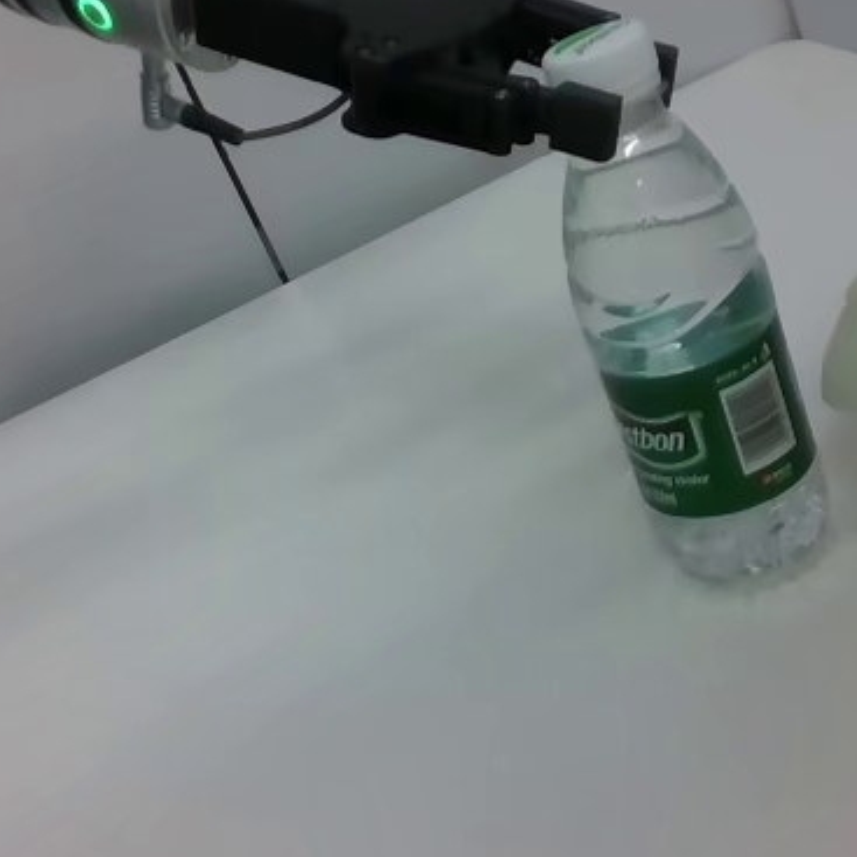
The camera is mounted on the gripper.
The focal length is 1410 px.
(1) Is the bottle at [669, 279] more than 7.2 centimeters wide, edge to edge?
(1) No (2) Yes
Solution: 1
